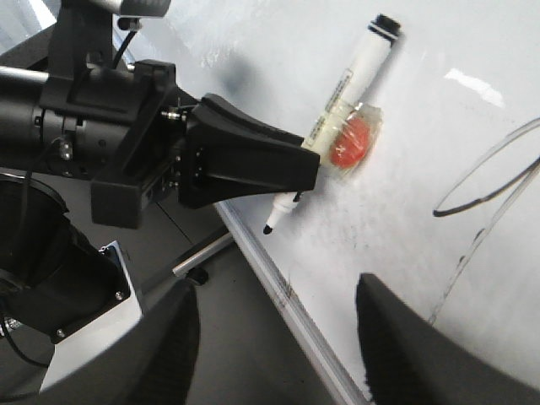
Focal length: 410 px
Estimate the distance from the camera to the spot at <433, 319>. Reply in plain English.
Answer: The range from the camera to the spot at <433, 319> is 20.1 centimeters.
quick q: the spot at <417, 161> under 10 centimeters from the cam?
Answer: no
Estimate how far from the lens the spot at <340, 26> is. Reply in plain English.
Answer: The depth of the spot at <340, 26> is 24.5 centimeters.
